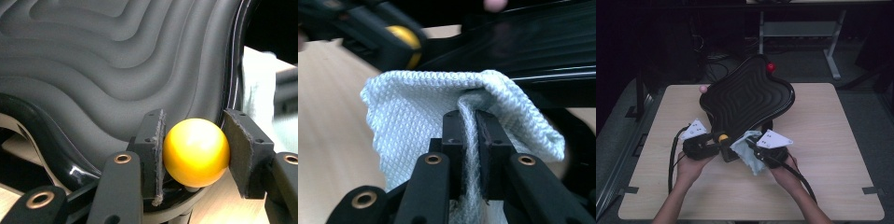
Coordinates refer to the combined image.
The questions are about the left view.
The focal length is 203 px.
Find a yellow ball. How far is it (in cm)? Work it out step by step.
Pixel: (196, 151)
Opposite edges: (196, 118), (196, 186)
Size in the image = 186 − 118 = 68 px
Actual size ≈ 2.9 cm
Distance = focal length × actual size / size in the image = 203 × 2.9 / 68 = 8.7 cm
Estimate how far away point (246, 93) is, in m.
0.146
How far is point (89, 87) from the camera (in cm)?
14.7
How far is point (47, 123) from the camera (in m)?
0.101
